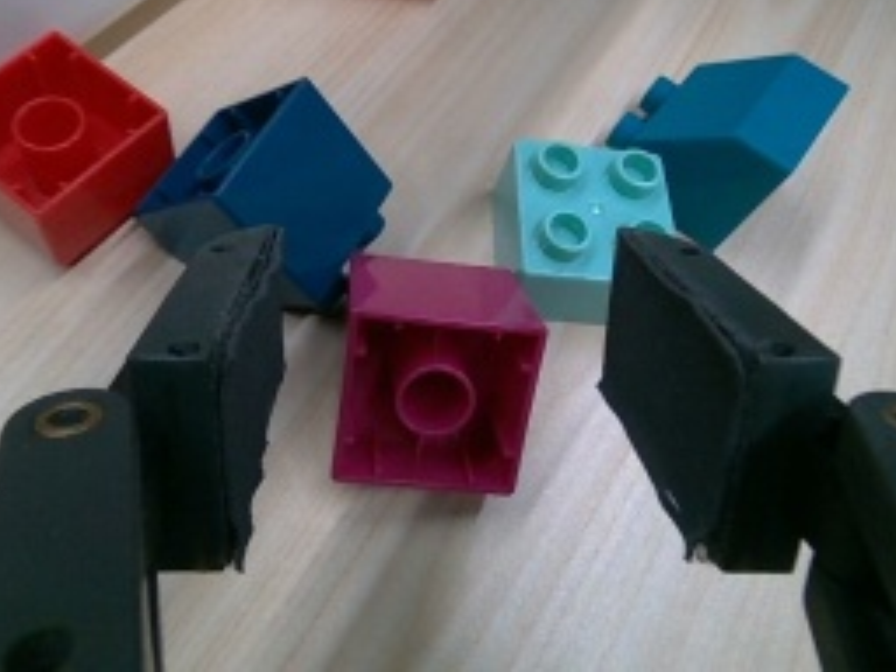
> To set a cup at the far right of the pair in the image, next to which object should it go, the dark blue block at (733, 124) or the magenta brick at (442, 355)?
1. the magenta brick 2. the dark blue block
2. the dark blue block
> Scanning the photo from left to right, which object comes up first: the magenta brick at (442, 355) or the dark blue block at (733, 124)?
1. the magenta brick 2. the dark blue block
1. the magenta brick
